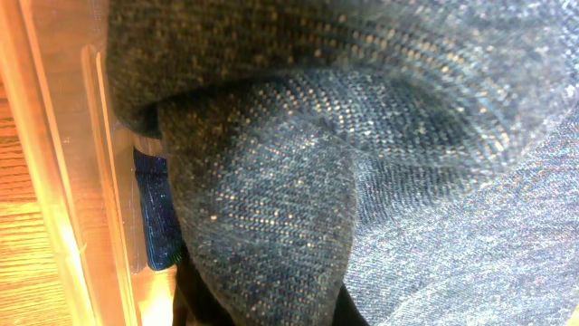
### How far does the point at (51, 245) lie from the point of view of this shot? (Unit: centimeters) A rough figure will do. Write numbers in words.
Twenty-two centimetres

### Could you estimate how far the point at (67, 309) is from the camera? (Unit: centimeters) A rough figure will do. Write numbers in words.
Twenty-five centimetres

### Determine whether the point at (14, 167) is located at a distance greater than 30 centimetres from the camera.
No

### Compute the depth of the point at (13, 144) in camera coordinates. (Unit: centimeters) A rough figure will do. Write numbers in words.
Eighteen centimetres

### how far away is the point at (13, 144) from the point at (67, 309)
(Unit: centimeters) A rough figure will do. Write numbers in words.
Fifteen centimetres

